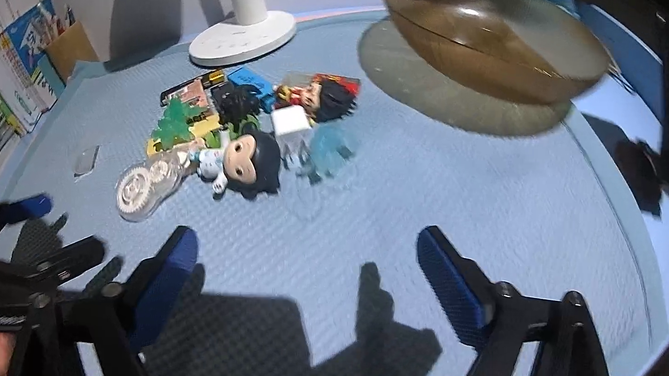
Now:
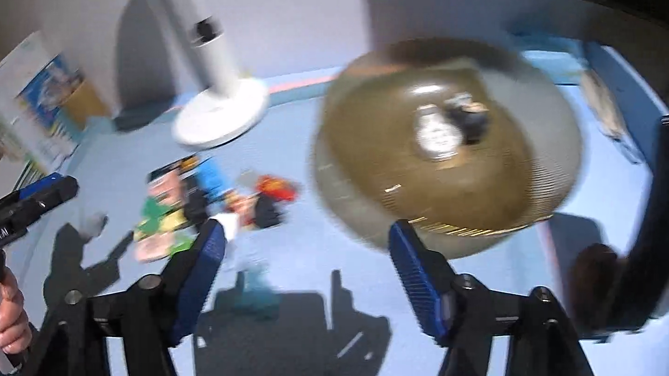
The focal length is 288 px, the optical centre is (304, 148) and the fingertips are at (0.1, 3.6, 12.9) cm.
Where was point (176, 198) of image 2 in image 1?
[207, 103]
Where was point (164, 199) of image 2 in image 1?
[194, 104]
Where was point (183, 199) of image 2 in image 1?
[215, 104]
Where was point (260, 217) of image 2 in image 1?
[325, 107]
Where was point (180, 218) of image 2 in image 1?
[212, 124]
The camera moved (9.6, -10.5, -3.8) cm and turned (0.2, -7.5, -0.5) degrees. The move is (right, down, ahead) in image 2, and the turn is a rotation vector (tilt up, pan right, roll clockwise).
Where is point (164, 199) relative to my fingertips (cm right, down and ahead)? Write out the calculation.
Same point in image 1: (194, 104)
Lens distortion: too large to triangulate
Estimated depth ≈ 31.4 cm
Right of the camera ≈ -16.9 cm
Down from the camera ≈ 6.2 cm
Offset = (right, down, depth) - fingertips = (-16.9, 6.2, 31.4) - (0.1, 3.6, 12.9) = (-17.0, 2.6, 18.5) cm
Between the fingers? no
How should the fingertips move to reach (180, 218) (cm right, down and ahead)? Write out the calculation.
Same point in image 1: (212, 124)
Lens distortion: too large to triangulate
Estimated depth ≈ 30.3 cm
Right of the camera ≈ -14.3 cm
Down from the camera ≈ 8.1 cm
Offset = (right, down, depth) - fingertips = (-14.3, 8.1, 30.3) - (0.1, 3.6, 12.9) = (-14.4, 4.5, 17.4) cm
Between the fingers? no
